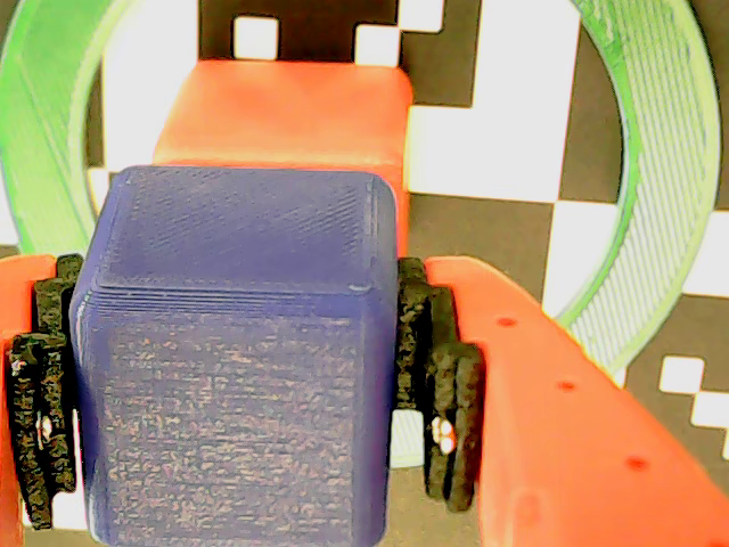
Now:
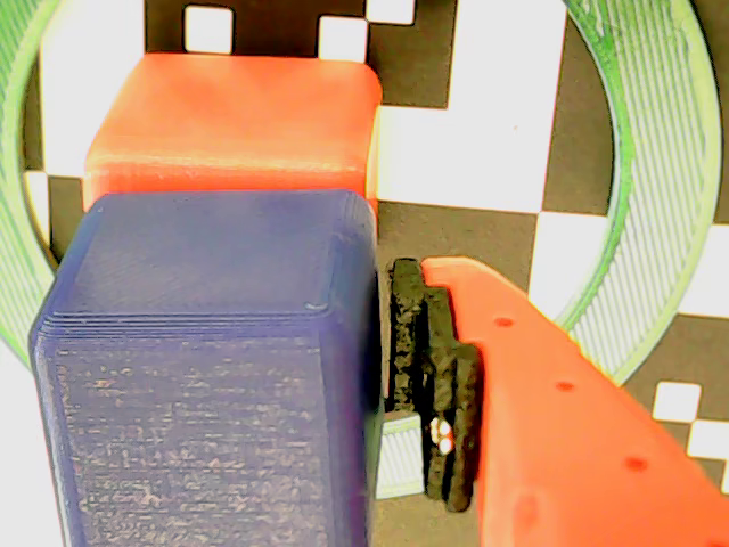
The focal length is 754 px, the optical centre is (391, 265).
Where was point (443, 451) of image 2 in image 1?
moved
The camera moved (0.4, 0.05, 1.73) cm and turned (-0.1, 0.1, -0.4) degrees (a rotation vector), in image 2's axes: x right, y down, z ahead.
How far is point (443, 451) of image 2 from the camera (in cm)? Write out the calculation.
Same point in image 1: it moved, so can't triangulate
Depth by eye ≈ 10.6 cm
